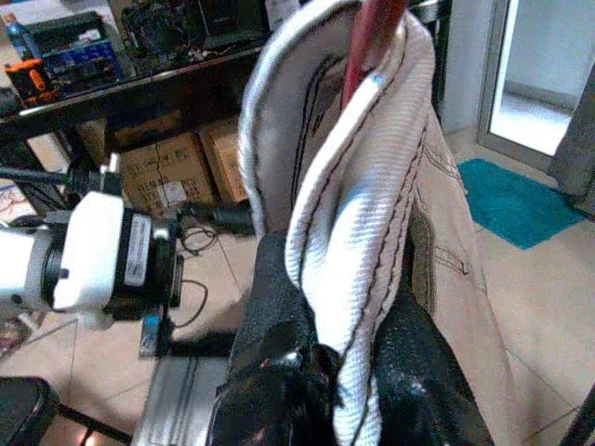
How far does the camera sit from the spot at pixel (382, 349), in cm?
approximately 6.1cm
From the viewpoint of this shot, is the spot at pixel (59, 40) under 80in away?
yes
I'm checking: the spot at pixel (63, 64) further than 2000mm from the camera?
no
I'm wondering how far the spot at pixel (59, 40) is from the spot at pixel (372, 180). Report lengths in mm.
approximately 1277mm
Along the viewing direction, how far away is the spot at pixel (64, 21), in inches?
approximately 40.7in
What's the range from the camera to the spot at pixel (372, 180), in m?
approximately 0.060m
